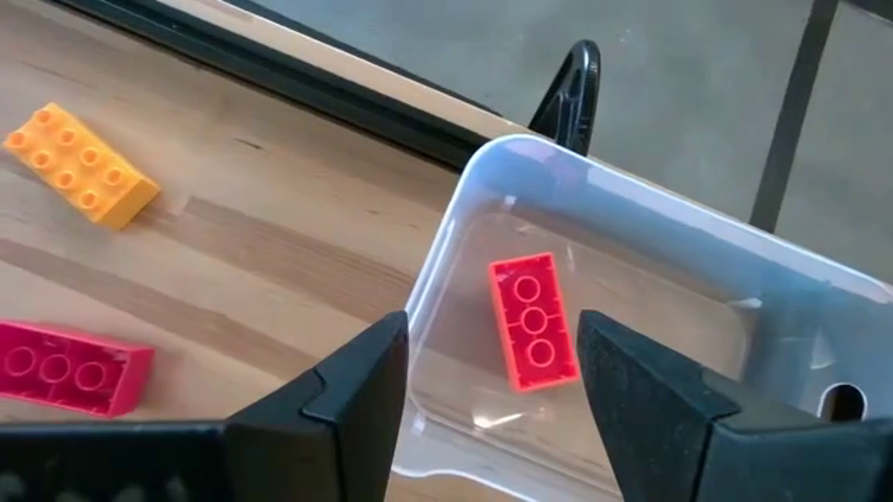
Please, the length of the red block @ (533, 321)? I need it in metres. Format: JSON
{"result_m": 0.065}
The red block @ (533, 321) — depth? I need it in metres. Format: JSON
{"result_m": 0.231}
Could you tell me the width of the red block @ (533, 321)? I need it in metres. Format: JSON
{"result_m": 0.034}
